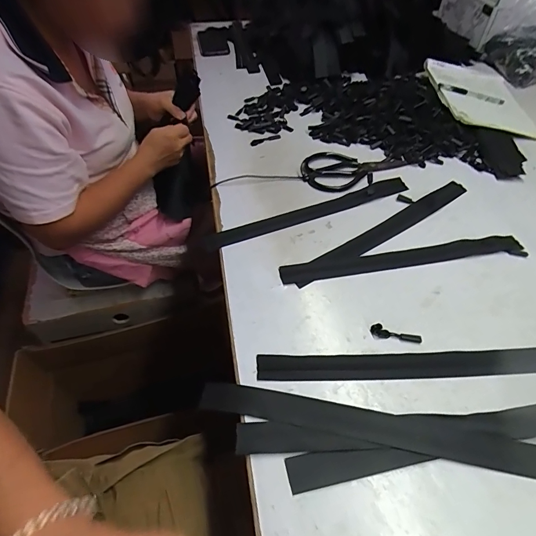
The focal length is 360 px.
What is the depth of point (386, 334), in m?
0.43
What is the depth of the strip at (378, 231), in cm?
55.2
